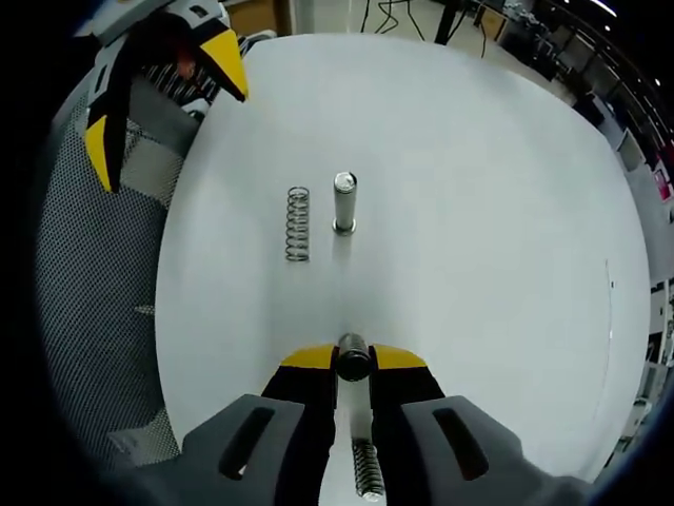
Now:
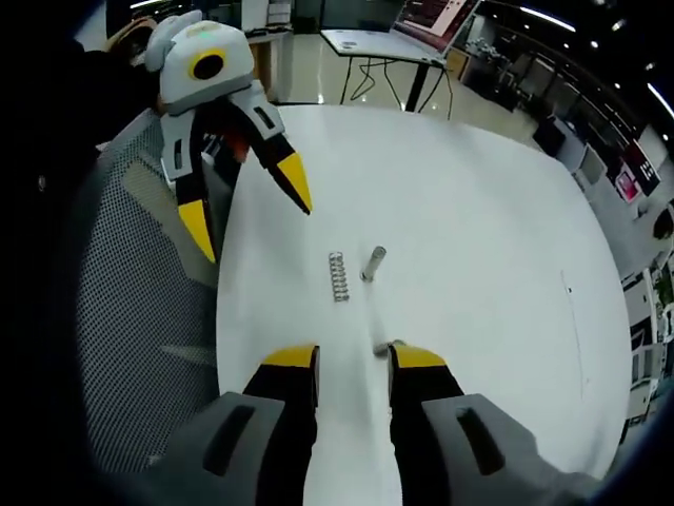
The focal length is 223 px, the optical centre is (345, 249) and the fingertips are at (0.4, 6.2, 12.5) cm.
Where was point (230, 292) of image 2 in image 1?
[175, 240]
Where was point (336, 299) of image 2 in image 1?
[288, 257]
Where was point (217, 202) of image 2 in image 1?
[180, 138]
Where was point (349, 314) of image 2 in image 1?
[304, 282]
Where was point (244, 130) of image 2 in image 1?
[181, 36]
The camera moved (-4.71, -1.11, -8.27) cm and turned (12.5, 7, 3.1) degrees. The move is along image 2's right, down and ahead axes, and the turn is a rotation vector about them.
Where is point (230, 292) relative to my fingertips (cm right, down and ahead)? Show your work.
In image 1: (175, 240)
Lens distortion: too large to triangulate
Estimated depth ~ 22.1 cm
Right of the camera ~ -12.8 cm
Down from the camera ~ 4.8 cm
From the fingertips = (right, down, depth) - fingertips = (-12.8, 4.8, 22.1) - (0.4, 6.2, 12.5) = (-13.2, -1.4, 9.6) cm
Between the fingers? no
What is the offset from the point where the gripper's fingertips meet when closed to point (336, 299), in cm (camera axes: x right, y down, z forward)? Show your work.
In image 1: (288, 257)
Lens distortion: small
Without the rotation = (288, 257) rotated by (-12.5, -7, -3.1) degrees = (257, 312)
Disparity in x = 257 - 336 = -79 px
Pixels from centre = 257 - 345 = -88 px
Depth = (focal length * move right - pixels from centre * move ahead) / disparity = (223 * (-4.71) - (-88) * (-8.27)) / (-79) = (-1050.33 - 727.76) / (-79) = -1778.09 / (-79) = 22.5 cm
Right of the camera = (x - centre x) * depth / focal length = (336 - 345) * 22.5 / 223 = -0.9 cm
Down from the camera = (y - centre y) * depth / focal length = (299 - 249) * 22.5 / 223 = 5.0 cm
From the fingertips = (right, down, depth) - fingertips = (-0.9, 5.0, 22.5) - (0.4, 6.2, 12.5) = (-1.3, -1.2, 10.0) cm
Between the fingers? no
